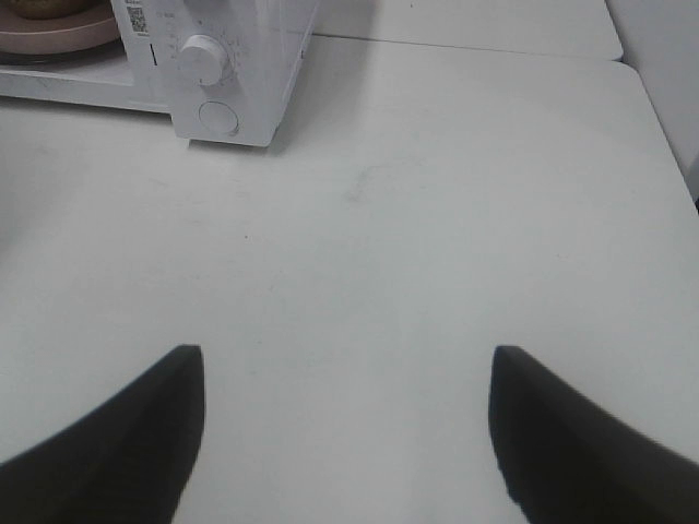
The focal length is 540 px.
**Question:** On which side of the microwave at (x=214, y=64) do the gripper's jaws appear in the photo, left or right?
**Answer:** Right

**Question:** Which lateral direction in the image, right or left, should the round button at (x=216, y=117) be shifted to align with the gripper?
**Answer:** Right

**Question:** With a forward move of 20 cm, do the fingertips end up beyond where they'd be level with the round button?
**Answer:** No

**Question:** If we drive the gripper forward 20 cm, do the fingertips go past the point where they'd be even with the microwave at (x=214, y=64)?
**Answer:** No

